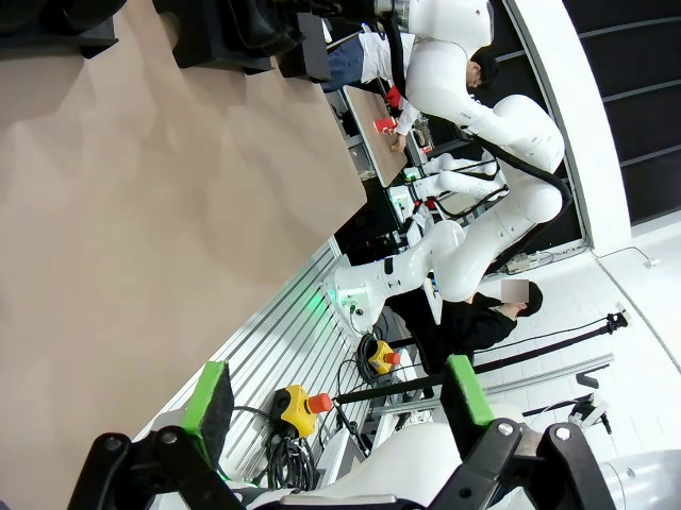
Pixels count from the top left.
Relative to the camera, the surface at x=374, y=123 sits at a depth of 224.1 cm.
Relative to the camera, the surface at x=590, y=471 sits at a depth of 7.3 cm.
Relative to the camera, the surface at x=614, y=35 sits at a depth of 280.8 cm.
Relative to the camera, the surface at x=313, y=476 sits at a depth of 69.5 cm.
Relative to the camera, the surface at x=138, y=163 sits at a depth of 40.1 cm.
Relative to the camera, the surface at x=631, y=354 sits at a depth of 199.5 cm.
